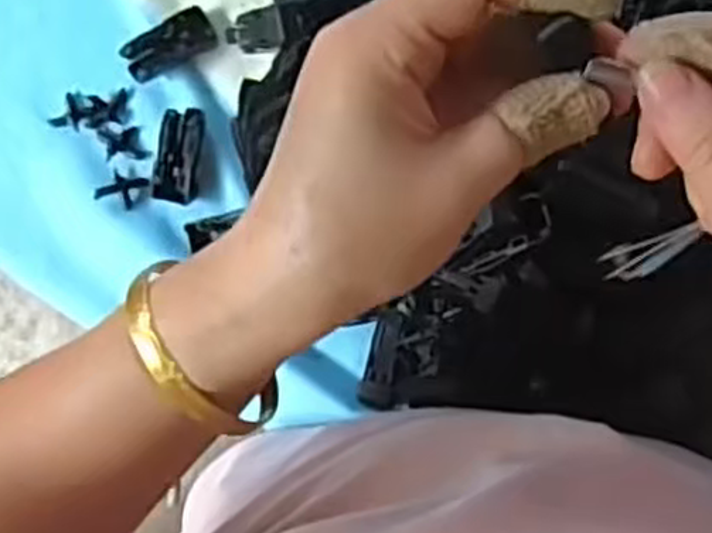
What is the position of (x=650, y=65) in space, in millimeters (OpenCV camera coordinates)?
(77, -53, 259)

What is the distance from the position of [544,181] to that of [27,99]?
0.972 ft

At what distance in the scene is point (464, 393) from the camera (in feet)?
1.627

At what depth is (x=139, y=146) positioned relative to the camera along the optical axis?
0.553 meters

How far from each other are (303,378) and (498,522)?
28.4 cm

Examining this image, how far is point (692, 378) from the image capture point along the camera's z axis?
43.7 centimetres

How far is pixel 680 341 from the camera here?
427 mm

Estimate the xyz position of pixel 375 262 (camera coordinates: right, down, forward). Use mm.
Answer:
(6, -1, 263)

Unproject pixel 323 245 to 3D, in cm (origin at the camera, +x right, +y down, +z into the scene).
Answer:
(-0.8, -0.5, 26.2)

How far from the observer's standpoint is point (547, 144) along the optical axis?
0.270m

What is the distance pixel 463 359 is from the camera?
0.484 meters

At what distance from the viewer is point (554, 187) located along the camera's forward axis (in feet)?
1.299

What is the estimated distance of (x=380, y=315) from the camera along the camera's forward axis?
1.718 ft

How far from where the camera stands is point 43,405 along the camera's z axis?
1.033 feet

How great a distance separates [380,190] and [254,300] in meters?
0.045
